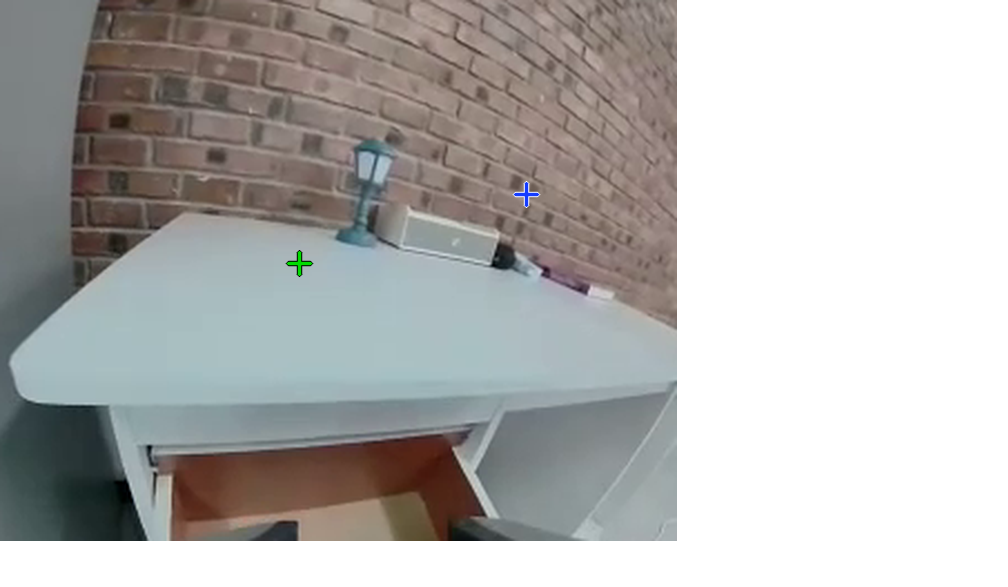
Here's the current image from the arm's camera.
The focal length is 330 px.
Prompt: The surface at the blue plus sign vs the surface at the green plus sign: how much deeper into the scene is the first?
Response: 0.524 metres.

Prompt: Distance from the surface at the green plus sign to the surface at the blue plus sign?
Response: 0.803 metres.

